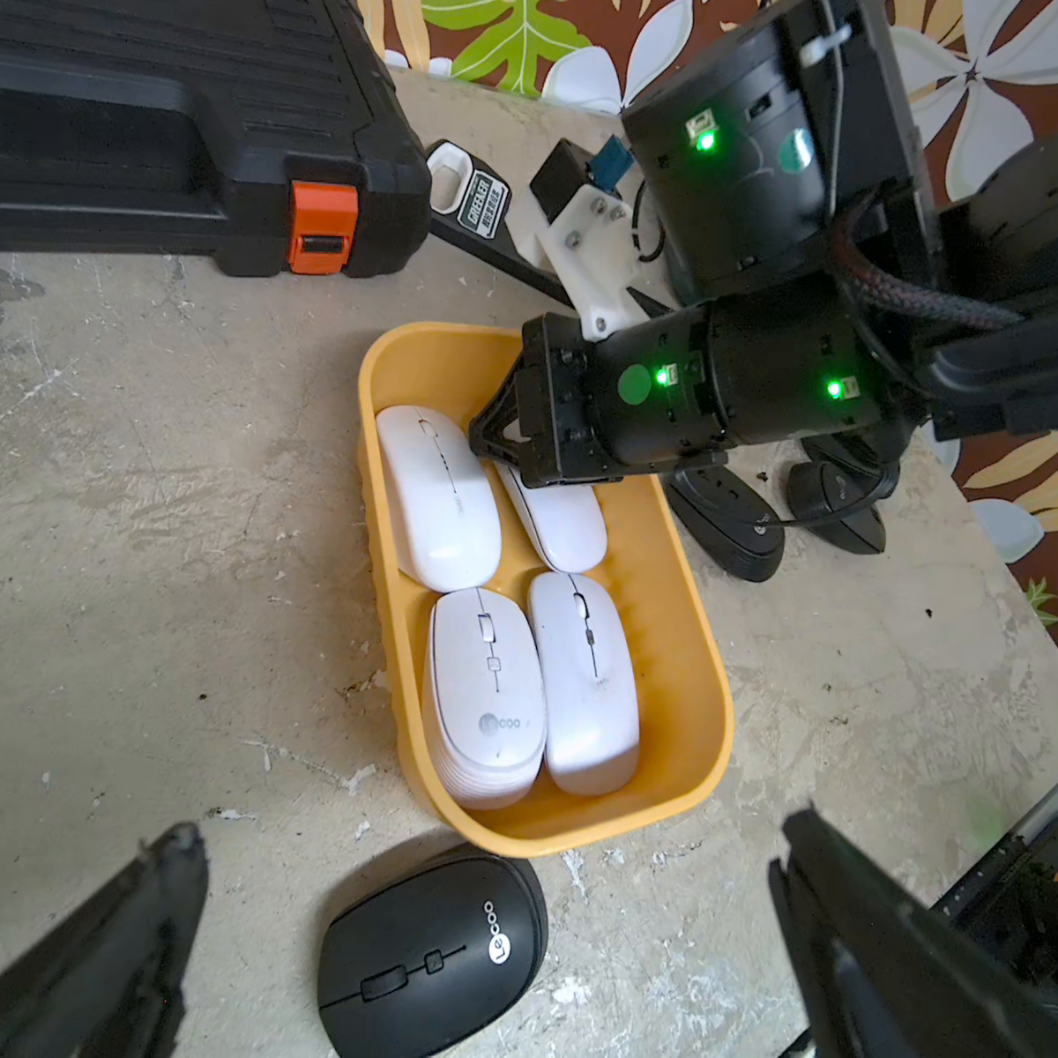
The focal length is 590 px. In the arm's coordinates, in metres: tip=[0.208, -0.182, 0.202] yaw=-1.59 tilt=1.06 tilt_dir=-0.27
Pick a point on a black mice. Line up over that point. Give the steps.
Black mice: at (437, 949)
Going straight down, the gripper lands at: (322, 880)
Offset right in the picture ≈ 0.043 m
Offset up in the picture ≈ -0.023 m
Picture right, in the arm's axes = (cos(yaw), sin(yaw)) = (cos(-1.59), sin(-1.59)) = (-0.019, -1.000)
Picture up, in the arm's axes = (-sin(yaw), cos(yaw)) = (1.000, -0.019)
Move = offset right × picture right + offset up × picture up = 0.043 × (-0.019, -1.000) + (-0.023) × (1.000, -0.019) = (-0.024, -0.043) m
Target = tip + move = (0.208, -0.182) + (-0.024, -0.043) = (0.184, -0.225) m
Length of the move = √((-0.024)² + (-0.043)²) = 0.049 m
Lined up to begin with (within 0.02 m)? 0.049 ≥ 0.02, so no
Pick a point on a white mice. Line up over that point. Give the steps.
White mice: at (443, 509)
Going straight down, the gripper lands at: (322, 880)
Offset right in the picture ≈ 0.033 m
Offset up in the picture ≈ 0.156 m
Picture right, in the arm's axes = (cos(yaw), sin(yaw)) = (cos(-1.59), sin(-1.59)) = (-0.019, -1.000)
Picture up, in the arm's axes = (-sin(yaw), cos(yaw)) = (1.000, -0.019)
Move = offset right × picture right + offset up × picture up = 0.033 × (-0.019, -1.000) + 0.156 × (1.000, -0.019) = (0.155, -0.036) m
Target = tip + move = (0.208, -0.182) + (0.155, -0.036) = (0.363, -0.218) m
Length of the move = √(0.155² + (-0.036)²) = 0.159 m
Lined up to begin with (within 0.02 m)? 0.159 ≥ 0.02, so no
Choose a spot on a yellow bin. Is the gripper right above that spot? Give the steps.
Yellow bin: at (437, 365)
Going straight down, the gripper lands at: (322, 880)
Offset right in the picture ≈ 0.021 m
Offset up in the picture ≈ 0.237 m
Picture right, in the arm's axes = (cos(yaw), sin(yaw)) = (cos(-1.59), sin(-1.59)) = (-0.019, -1.000)
Picture up, in the arm's axes = (-sin(yaw), cos(yaw)) = (1.000, -0.019)
Move = offset right × picture right + offset up × picture up = 0.021 × (-0.019, -1.000) + 0.237 × (1.000, -0.019) = (0.237, -0.026) m
Target = tip + move = (0.208, -0.182) + (0.237, -0.026) = (0.445, -0.208) m
Length of the move = √(0.237² + (-0.026)²) = 0.238 m
Lined up (within 0.02 m)? 0.238 ≥ 0.02, so no
